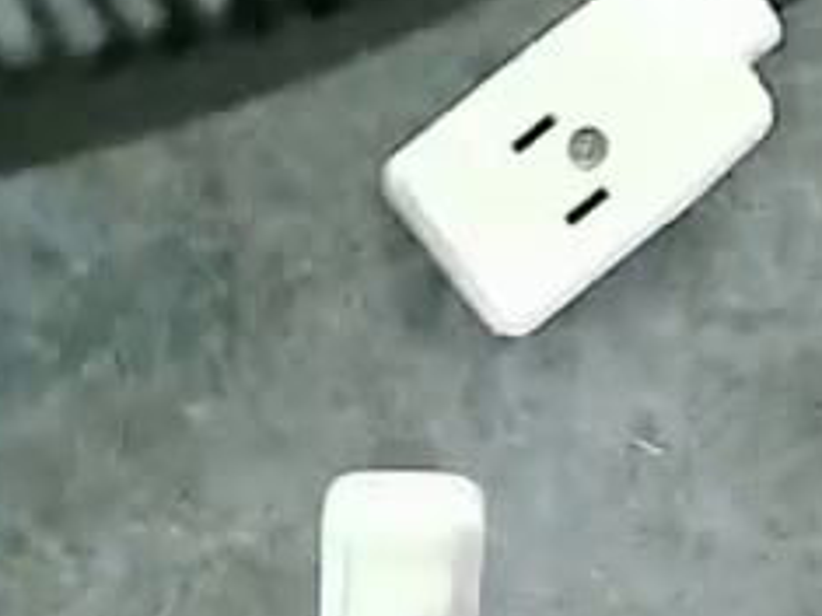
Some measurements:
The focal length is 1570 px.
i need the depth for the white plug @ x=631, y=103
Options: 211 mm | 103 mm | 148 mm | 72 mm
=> 211 mm
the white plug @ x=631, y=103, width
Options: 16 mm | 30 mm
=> 30 mm
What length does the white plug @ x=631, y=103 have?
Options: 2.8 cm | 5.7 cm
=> 5.7 cm
